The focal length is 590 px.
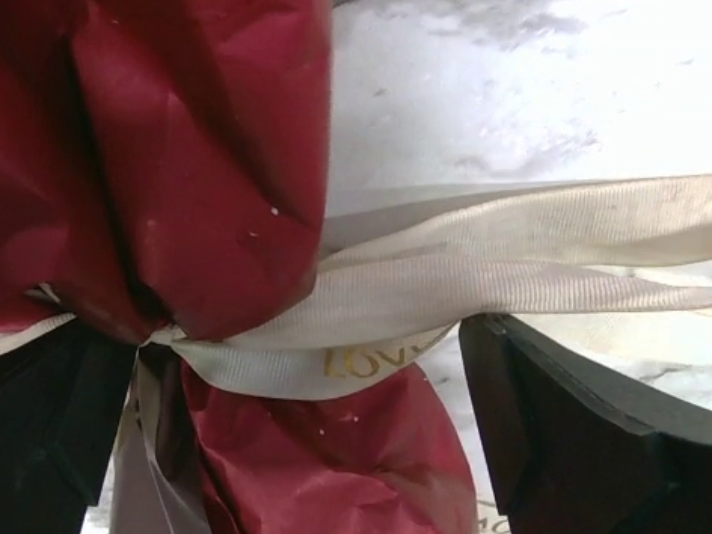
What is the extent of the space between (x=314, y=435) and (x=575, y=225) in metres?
0.081

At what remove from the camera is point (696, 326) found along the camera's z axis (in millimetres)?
177

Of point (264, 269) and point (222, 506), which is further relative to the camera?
point (222, 506)

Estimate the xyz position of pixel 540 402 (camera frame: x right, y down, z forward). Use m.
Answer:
(0.031, 0.023, 0.102)

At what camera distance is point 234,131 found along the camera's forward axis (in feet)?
0.295

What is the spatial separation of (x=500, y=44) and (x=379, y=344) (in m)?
0.074

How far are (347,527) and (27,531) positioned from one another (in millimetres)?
65

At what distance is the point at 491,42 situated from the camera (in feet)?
0.437

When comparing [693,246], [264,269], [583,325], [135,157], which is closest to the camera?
[135,157]

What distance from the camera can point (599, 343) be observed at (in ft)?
0.584

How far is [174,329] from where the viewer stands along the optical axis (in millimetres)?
122

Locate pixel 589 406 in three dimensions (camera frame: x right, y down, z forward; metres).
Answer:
(0.033, 0.020, 0.085)

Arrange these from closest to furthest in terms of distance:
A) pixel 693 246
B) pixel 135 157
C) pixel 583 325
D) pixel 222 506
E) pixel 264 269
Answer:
1. pixel 135 157
2. pixel 264 269
3. pixel 222 506
4. pixel 693 246
5. pixel 583 325

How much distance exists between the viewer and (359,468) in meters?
0.135

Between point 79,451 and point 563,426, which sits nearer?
point 563,426

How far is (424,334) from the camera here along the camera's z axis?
146mm

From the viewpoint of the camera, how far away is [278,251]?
0.107 m

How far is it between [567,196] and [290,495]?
95 mm

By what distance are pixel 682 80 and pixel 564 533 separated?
0.105m

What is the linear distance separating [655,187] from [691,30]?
1.43 inches

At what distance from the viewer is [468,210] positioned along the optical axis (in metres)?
0.148

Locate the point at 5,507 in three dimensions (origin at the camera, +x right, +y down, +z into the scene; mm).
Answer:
(-53, 37, 88)

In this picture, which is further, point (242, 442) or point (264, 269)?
point (242, 442)
